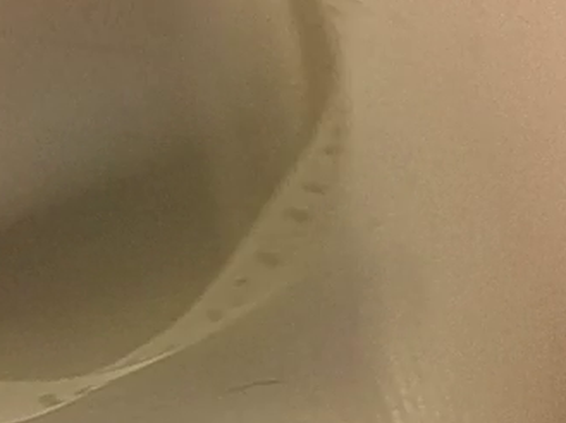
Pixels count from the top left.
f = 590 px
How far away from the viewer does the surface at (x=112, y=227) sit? About 12.8 cm.
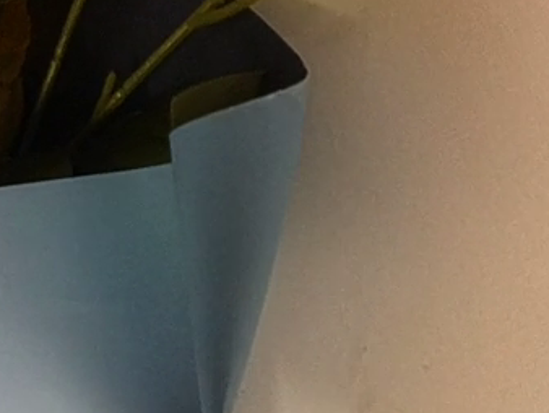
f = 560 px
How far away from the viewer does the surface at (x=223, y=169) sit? About 9.2 cm.
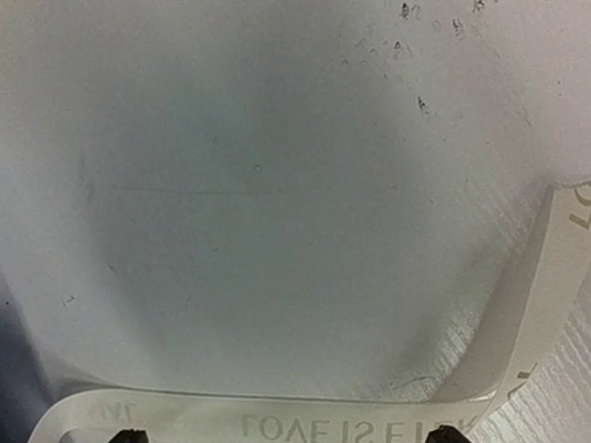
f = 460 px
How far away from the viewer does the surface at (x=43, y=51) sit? About 16.9 cm.
